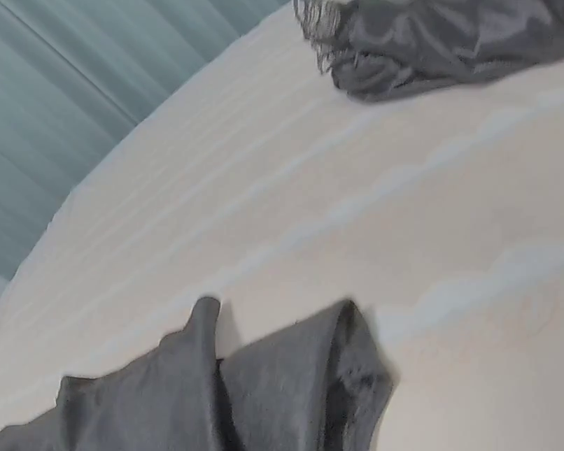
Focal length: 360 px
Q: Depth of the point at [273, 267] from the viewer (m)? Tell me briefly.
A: From the viewpoint of this photo, the point at [273, 267] is 0.19 meters away.
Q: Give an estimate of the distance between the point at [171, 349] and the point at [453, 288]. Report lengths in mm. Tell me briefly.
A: Going straight from the point at [171, 349] to the point at [453, 288] covers 129 millimeters.
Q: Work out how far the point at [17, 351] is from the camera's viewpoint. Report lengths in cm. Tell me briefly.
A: The point at [17, 351] is at a depth of 41 centimeters.
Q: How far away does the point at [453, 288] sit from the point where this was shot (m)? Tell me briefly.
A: The distance between the lens and the point at [453, 288] is 0.12 meters.
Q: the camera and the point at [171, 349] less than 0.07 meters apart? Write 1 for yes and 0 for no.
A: 0
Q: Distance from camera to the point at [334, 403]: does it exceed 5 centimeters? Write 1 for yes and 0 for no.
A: 1
